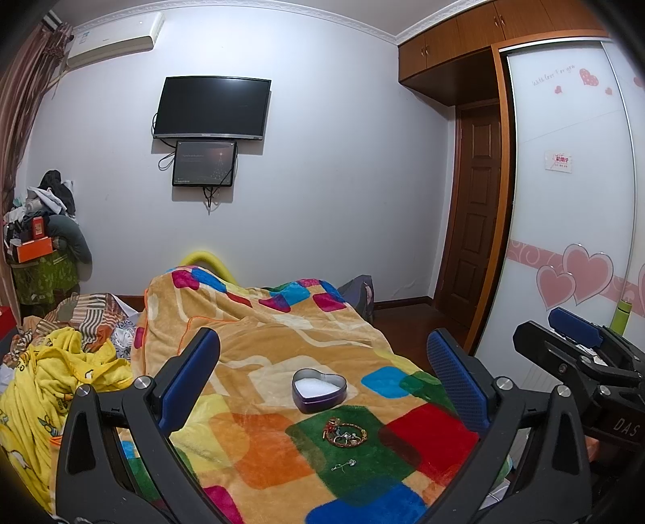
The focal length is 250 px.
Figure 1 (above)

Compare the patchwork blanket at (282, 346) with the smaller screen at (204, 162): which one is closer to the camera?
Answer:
Looks like the patchwork blanket.
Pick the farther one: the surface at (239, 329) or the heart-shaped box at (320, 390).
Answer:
I'd go with the surface at (239, 329).
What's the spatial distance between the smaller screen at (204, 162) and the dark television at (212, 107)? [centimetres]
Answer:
Just about 37 centimeters.
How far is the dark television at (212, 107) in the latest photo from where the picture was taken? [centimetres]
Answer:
121 centimeters or so.
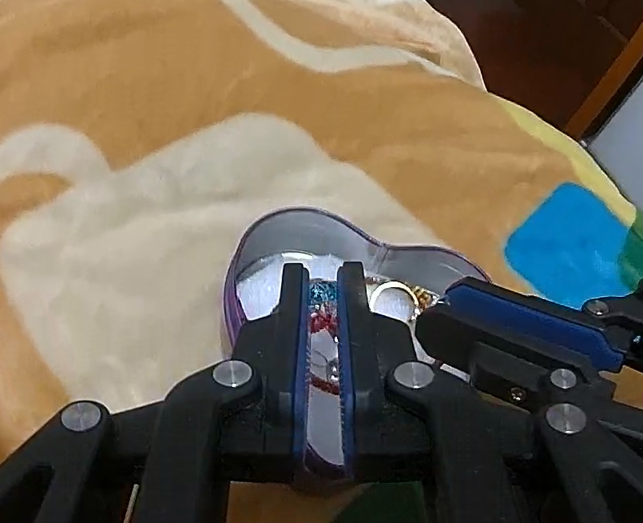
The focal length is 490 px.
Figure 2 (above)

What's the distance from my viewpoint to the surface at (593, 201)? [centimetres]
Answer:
Approximately 27 centimeters.
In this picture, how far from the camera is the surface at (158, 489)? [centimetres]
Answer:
I'd say 6 centimeters.
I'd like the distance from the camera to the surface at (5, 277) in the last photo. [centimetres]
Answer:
The surface at (5, 277) in the last photo sits about 16 centimeters away.
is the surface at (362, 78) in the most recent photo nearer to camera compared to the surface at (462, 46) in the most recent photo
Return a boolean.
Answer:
true
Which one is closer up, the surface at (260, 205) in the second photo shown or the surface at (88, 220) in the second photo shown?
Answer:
Should be the surface at (88, 220) in the second photo shown.
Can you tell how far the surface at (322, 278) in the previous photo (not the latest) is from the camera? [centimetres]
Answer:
Somewhere near 188 centimeters.
